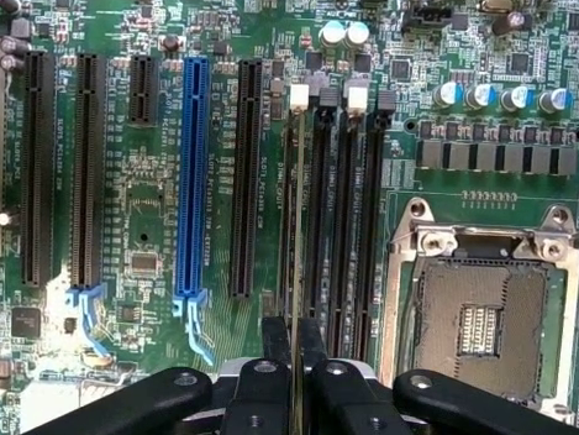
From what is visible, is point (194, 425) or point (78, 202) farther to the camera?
point (78, 202)

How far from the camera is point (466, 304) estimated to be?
198 mm

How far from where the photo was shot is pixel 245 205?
0.182 m

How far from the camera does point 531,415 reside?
93 mm

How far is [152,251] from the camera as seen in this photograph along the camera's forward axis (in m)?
0.189

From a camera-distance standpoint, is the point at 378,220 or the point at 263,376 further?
the point at 378,220

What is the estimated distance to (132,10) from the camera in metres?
0.179

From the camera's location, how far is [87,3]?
0.177 metres

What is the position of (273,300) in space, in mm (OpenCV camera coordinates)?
(-7, 33, 194)

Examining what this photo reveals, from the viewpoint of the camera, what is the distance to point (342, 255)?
19.1 cm

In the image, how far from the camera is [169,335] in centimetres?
19.3

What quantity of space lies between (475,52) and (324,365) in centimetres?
13.7

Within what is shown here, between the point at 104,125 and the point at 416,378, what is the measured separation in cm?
14.2

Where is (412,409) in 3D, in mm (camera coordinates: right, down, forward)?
(25, 38, 101)

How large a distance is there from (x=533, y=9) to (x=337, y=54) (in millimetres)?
77

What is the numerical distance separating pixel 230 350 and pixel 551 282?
0.426 ft

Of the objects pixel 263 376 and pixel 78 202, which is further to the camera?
pixel 78 202

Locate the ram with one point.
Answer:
(298, 262)
